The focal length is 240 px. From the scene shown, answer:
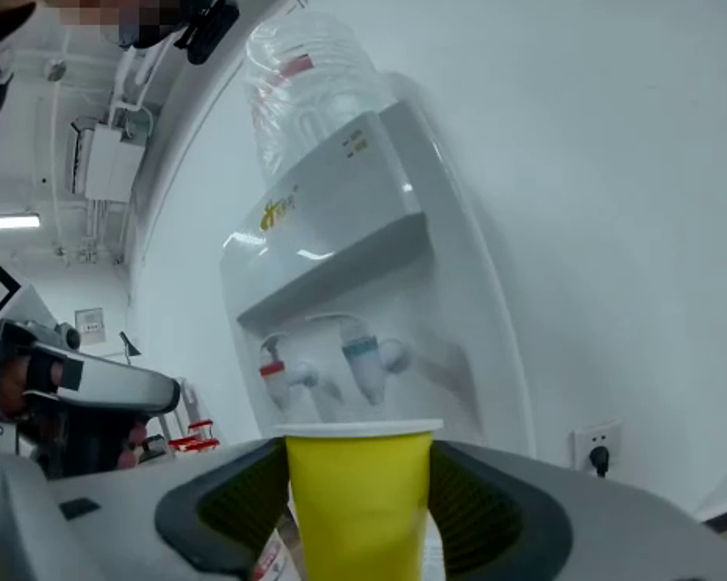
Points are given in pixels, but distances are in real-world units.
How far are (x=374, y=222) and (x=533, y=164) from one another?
1.132 ft

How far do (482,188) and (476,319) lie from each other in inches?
12.98

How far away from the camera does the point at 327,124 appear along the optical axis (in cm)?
27.2

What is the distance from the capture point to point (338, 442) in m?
0.079

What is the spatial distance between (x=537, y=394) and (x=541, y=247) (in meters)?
0.230

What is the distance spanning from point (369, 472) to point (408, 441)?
20mm

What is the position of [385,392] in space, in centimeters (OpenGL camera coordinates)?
(1.9, -8.8, -19.1)

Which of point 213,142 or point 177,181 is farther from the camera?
point 177,181

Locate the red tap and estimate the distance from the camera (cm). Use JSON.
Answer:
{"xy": [274, 369], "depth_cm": 20.4}

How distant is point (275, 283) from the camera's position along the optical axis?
215 millimetres

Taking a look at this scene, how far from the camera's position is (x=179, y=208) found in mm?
1219

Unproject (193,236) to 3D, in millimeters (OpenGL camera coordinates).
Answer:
(-873, 298, -1064)

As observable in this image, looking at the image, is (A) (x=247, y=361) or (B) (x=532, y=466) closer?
(B) (x=532, y=466)

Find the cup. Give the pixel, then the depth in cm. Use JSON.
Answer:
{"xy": [357, 517], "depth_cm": 7.0}

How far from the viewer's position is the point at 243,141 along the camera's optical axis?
80.9cm

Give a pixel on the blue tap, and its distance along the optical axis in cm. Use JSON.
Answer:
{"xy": [365, 358], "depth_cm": 14.8}

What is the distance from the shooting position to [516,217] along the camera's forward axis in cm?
33.3

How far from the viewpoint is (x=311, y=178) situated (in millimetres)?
189

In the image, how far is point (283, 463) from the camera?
8.7cm
